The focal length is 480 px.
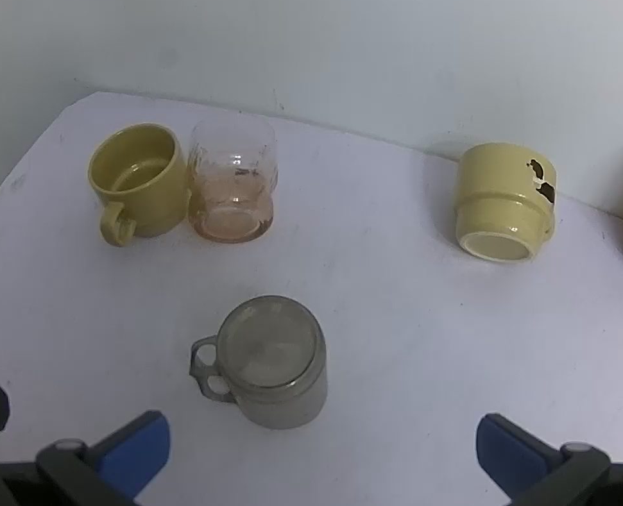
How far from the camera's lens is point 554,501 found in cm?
6.3

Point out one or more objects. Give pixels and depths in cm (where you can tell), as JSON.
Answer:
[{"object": "clear glass", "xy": [233, 183]}, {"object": "cream cup", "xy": [502, 202], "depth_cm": 35.8}, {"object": "olive mug", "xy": [139, 180]}, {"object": "grey metal cup", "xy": [274, 362], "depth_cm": 26.5}]

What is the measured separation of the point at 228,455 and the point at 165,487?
0.054 m

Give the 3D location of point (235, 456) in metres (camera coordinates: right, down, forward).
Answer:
(-0.056, 0.145, 0.317)

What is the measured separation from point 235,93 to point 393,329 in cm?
31.7

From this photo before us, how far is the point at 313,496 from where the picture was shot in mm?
298

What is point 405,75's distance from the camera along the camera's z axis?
0.426m

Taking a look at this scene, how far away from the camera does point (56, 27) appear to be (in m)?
0.485

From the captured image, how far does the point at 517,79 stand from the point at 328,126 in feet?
0.684

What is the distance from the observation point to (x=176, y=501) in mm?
300

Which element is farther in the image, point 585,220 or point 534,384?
point 585,220

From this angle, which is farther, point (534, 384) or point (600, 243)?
point (600, 243)

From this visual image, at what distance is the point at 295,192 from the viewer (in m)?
0.458

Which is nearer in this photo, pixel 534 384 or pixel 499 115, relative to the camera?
pixel 534 384

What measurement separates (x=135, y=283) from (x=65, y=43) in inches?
13.76

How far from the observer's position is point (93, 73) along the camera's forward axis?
1.760 ft

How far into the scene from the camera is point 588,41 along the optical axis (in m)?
0.323

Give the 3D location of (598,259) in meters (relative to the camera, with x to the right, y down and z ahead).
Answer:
(0.281, -0.003, 0.409)
